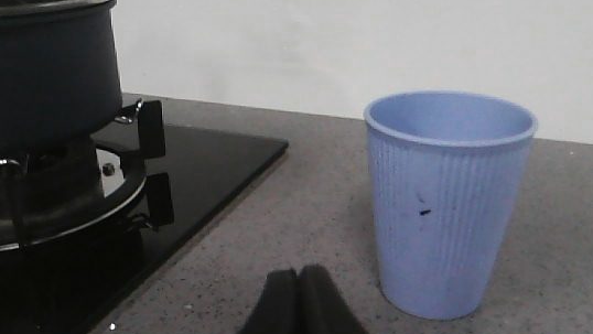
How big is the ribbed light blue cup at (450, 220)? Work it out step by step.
Real size ≈ 12.3 cm
Endpoints: (450, 92), (450, 318)
Size in pixels = 318 - 92 = 226 px
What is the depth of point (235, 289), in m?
0.32
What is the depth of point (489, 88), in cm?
53.4
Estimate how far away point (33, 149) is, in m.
0.34
